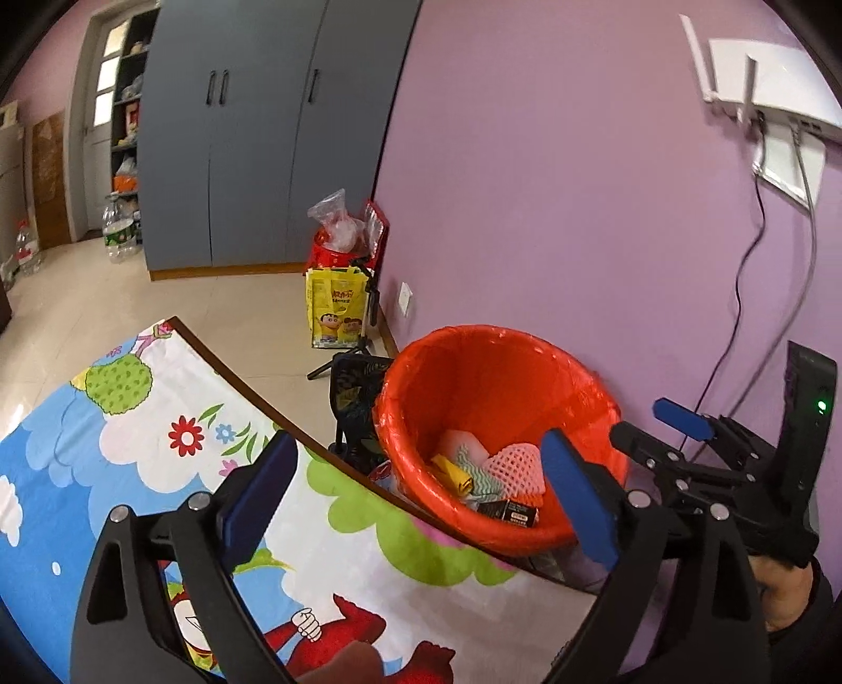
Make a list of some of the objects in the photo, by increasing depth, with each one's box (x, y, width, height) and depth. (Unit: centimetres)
- small black box: [477, 500, 61, 28], 29.4 cm
- yellow wrapper: [432, 455, 41, 42], 35.1 cm
- green striped cloth: [455, 445, 50, 57], 36.9 cm
- red trash bin: [375, 325, 253, 231], 42.9 cm
- white wall socket: [398, 282, 15, 35], 108.7 cm
- yellow wrapper: [305, 267, 62, 81], 108.9 cm
- black tripod: [307, 225, 82, 155], 111.8 cm
- clear plastic bag: [307, 189, 57, 64], 138.2 cm

